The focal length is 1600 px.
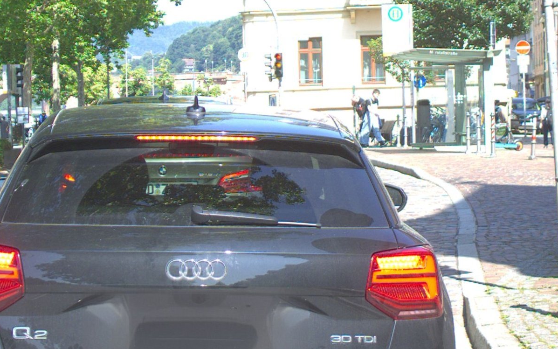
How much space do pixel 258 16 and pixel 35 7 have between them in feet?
32.9

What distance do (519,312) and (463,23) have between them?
33.6 meters

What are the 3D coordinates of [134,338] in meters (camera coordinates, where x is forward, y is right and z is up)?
(4.93, -0.45, -0.50)

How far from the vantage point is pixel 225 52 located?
226ft

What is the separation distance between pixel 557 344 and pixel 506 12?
114 feet

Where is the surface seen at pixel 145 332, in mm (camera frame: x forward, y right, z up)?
(4967, -417, -488)

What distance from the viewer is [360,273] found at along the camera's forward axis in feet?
16.2

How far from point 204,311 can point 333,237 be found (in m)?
0.49

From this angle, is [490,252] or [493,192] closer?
[490,252]

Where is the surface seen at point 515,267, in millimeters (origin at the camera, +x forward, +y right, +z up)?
(13703, 2011, -781)

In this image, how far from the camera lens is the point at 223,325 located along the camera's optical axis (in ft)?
16.4

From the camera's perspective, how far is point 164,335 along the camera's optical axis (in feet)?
16.7

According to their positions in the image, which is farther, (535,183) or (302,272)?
(535,183)

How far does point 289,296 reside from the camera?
492 cm

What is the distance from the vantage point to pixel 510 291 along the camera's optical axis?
1200cm

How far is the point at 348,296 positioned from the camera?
493 centimetres

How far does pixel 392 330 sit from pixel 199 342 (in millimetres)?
608

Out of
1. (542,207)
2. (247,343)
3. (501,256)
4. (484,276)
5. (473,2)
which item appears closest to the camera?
(247,343)

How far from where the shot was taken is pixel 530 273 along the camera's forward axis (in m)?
13.3

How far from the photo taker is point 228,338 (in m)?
4.99

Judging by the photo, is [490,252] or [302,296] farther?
[490,252]

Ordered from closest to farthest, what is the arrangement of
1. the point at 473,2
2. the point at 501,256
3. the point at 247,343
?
the point at 247,343 → the point at 501,256 → the point at 473,2

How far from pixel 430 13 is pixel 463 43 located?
47.4 inches
